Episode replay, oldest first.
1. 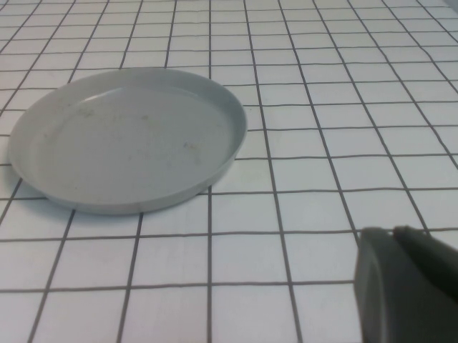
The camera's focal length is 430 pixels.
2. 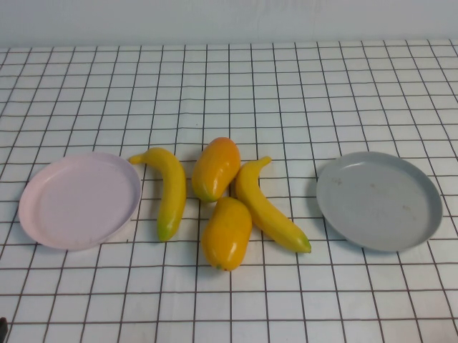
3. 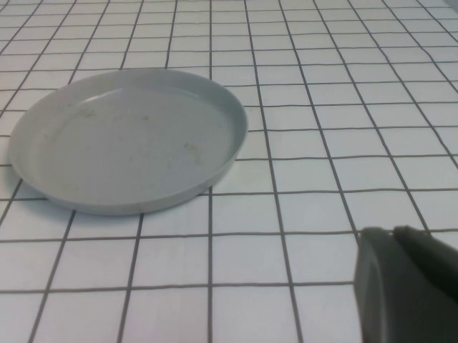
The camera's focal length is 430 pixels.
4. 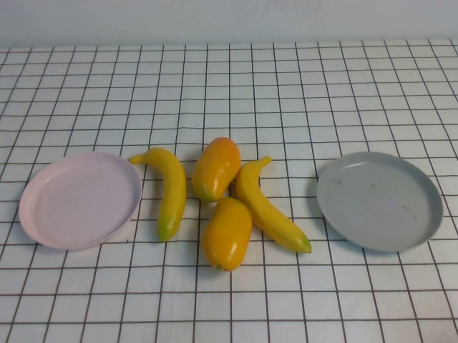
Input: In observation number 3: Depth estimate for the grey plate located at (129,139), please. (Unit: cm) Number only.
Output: 38.0
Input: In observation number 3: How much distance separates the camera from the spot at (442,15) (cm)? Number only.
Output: 58.7
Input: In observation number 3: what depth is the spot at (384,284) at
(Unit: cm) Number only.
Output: 8.7
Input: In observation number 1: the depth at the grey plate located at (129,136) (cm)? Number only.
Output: 38.3
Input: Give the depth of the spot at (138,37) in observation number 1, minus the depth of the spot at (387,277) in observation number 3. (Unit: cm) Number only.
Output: 45.7
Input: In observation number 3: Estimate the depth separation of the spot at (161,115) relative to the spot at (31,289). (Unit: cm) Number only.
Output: 13.8
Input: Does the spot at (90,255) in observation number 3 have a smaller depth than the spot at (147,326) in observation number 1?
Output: no
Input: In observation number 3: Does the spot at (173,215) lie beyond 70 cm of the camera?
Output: no
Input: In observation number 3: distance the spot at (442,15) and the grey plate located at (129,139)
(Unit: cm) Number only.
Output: 46.8
